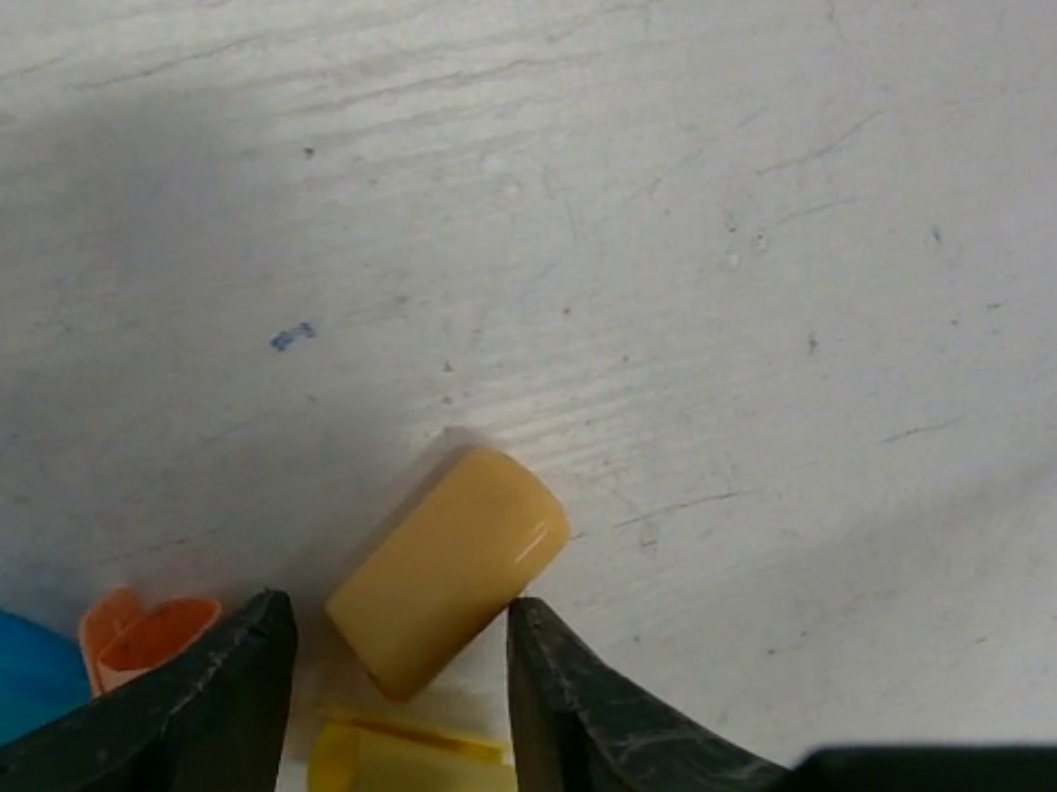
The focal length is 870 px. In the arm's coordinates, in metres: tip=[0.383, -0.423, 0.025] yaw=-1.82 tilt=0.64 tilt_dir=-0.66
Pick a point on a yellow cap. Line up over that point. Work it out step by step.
Yellow cap: at (480, 536)
Spot straight below the gripper: (397, 614)
Gap right in the image ~ 0.013 m
Gap up in the image ~ 0.016 m
Image right, in the arm's axes = (cos(yaw), sin(yaw)) = (cos(-1.82), sin(-1.82)) = (-0.247, -0.969)
Image up, in the arm's axes = (-sin(yaw), cos(yaw)) = (0.969, -0.247)
Move = gap right * image right + gap up * image up = 0.013 * (-0.247, -0.969) + 0.016 * (0.969, -0.247) = (0.012, -0.017) m
New position = tip + move = (0.383, -0.423) + (0.012, -0.017) = (0.395, -0.440) m
Length of the move = sqrt(0.012**2 + (-0.017)**2) = 0.021 m
Lined up before the move (within 0.02 m)? 0.021 >= 0.02, so no
